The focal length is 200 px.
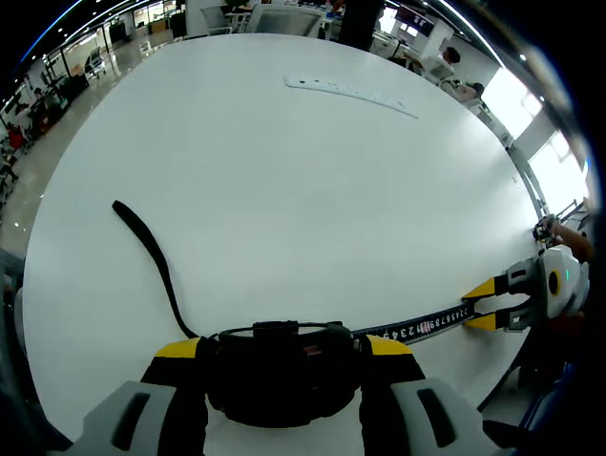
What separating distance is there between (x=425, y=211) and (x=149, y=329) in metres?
0.331

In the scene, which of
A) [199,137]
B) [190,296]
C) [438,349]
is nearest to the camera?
[190,296]

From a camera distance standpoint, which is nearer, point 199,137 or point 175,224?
point 175,224

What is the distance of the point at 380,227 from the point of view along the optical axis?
0.667 ft

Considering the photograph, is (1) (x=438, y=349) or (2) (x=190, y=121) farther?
(2) (x=190, y=121)

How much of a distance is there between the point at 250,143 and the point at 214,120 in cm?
7.3

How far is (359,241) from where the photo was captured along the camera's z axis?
0.626 ft

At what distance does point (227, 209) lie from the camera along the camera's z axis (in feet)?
0.578

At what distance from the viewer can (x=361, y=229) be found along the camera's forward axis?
0.645ft

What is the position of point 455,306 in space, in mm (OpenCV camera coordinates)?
(193, 92, 184)

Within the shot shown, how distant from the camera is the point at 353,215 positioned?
201 mm

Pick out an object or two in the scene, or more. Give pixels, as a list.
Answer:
- black tape measure case (280,386)

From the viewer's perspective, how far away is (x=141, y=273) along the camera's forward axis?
13.4 centimetres

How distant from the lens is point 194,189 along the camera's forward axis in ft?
0.583

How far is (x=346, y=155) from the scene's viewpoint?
0.238m

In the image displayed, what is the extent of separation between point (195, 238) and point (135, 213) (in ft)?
0.266

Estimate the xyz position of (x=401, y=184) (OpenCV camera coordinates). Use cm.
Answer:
(13.0, -5.9, 24.1)

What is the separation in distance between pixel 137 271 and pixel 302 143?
22.4 cm
